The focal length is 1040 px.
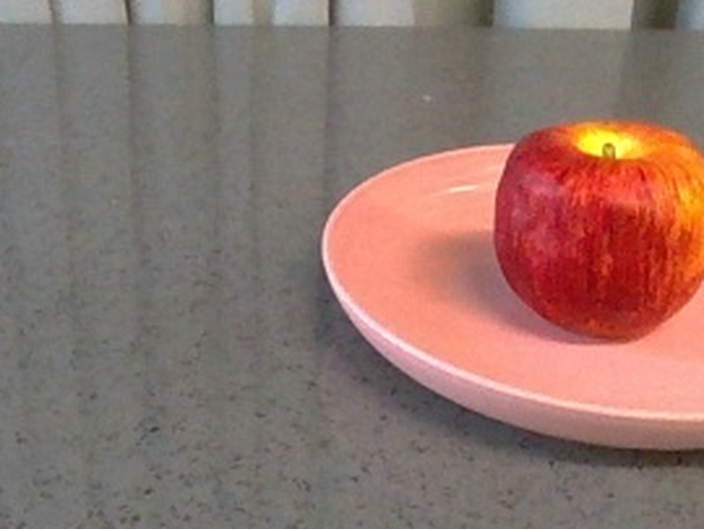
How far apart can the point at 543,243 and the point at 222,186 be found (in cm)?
19.1

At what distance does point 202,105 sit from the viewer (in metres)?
0.574

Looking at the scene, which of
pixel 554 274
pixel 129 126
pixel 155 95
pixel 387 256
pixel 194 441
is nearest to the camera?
pixel 194 441

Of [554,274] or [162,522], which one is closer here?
[162,522]

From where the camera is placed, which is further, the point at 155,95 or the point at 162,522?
the point at 155,95

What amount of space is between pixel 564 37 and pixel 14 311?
46.5cm

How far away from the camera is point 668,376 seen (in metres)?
0.337

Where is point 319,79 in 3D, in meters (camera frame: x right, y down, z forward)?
(-0.020, -0.109, 0.621)

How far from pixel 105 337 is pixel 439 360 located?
4.91 inches

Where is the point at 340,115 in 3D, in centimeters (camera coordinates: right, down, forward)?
(-0.7, -8.0, 56.8)

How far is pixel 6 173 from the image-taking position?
48.4 centimetres

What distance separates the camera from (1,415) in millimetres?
313

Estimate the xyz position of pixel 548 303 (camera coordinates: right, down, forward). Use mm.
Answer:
(64, 13, 342)

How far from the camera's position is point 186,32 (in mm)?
701

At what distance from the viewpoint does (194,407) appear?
321 millimetres

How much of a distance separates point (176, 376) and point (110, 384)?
0.069 feet

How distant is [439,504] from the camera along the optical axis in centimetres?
28.4

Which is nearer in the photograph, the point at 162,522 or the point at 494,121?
the point at 162,522

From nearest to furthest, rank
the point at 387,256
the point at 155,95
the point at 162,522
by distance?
the point at 162,522, the point at 387,256, the point at 155,95

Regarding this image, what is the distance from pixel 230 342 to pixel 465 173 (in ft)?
0.443

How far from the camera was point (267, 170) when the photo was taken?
1.628ft

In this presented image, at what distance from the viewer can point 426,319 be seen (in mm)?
360

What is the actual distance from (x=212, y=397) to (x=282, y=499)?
5.3 centimetres
